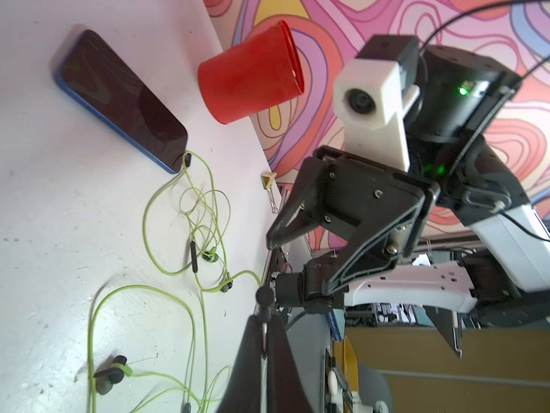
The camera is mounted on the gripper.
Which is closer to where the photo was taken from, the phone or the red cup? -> phone
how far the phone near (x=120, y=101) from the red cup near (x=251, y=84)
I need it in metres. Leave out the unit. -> 0.194
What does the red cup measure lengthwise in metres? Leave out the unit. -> 0.183
